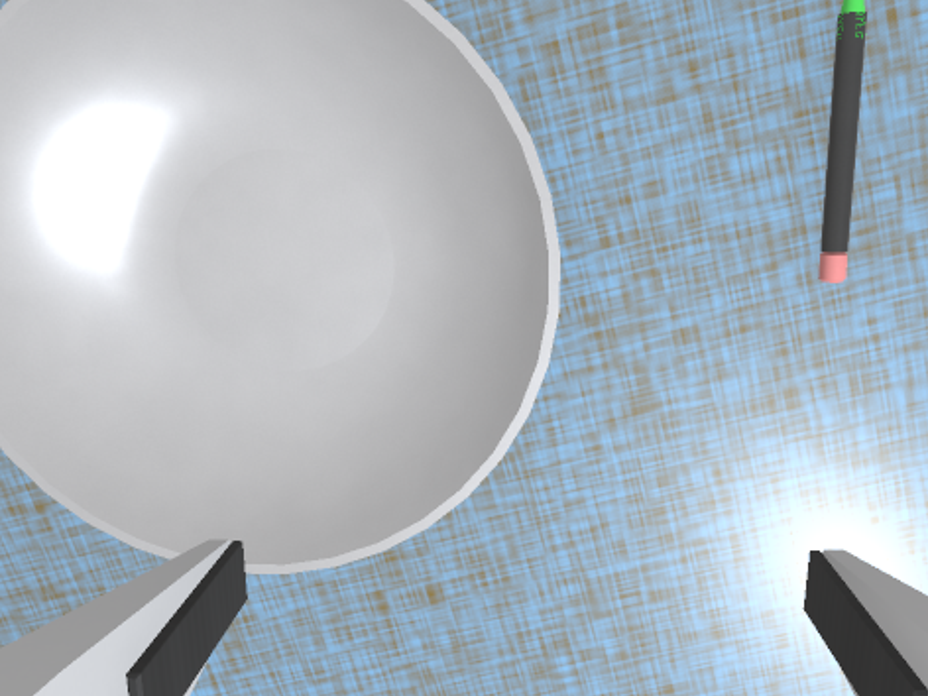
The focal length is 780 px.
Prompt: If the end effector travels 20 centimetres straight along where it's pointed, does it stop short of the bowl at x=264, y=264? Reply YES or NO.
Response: NO

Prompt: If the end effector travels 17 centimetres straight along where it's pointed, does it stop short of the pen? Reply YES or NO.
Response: NO

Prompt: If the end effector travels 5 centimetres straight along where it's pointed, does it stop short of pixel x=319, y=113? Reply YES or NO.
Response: YES

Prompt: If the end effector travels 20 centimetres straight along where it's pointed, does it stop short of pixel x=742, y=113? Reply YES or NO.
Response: NO

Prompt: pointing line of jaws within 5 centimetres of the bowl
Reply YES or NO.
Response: NO

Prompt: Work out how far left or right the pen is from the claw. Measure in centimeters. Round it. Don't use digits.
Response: right nine centimetres

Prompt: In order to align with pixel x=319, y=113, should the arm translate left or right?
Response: left

